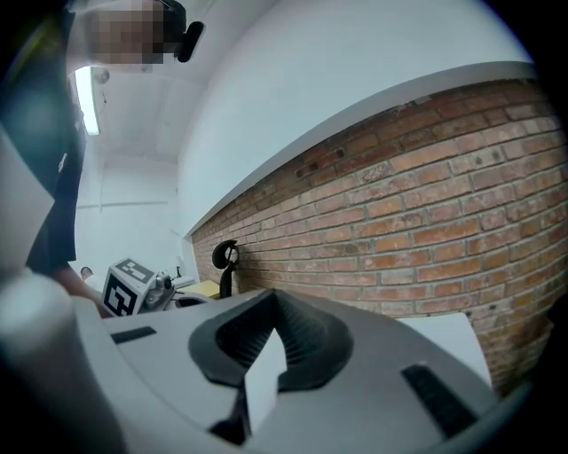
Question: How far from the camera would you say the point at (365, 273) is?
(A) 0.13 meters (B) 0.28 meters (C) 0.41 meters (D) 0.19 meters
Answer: C

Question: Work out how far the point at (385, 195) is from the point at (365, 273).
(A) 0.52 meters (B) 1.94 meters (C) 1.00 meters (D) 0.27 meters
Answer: D

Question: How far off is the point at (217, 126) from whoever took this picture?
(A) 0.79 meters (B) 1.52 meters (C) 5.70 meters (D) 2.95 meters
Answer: A

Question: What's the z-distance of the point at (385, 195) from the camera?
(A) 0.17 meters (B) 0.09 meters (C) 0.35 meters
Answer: C

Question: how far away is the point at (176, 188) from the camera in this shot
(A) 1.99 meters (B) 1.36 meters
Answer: A

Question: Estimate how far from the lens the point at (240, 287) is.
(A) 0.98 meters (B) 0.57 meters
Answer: A

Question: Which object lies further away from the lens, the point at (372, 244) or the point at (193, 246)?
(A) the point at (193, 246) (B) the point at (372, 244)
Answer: A

